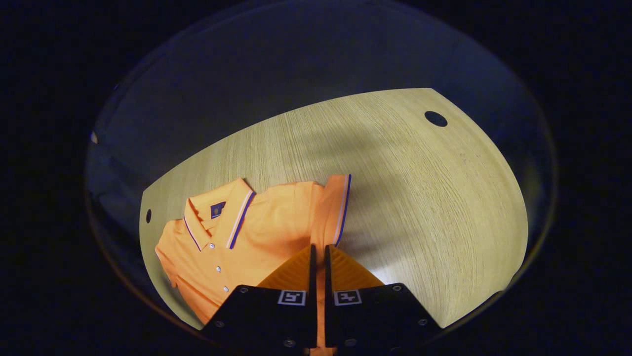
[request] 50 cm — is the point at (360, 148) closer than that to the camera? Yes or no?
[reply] yes
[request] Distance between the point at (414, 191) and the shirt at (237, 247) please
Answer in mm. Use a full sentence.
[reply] The point at (414, 191) and the shirt at (237, 247) sit about 267 mm from each other.
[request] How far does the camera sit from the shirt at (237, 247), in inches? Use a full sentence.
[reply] The shirt at (237, 247) is at a depth of 7.5 in.
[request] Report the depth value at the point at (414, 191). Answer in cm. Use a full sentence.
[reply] From the viewpoint of this photo, the point at (414, 191) is 18.9 cm away.
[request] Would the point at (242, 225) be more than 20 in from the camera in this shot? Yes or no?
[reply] no
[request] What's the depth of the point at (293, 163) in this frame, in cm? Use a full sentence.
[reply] The point at (293, 163) is at a depth of 24.6 cm.
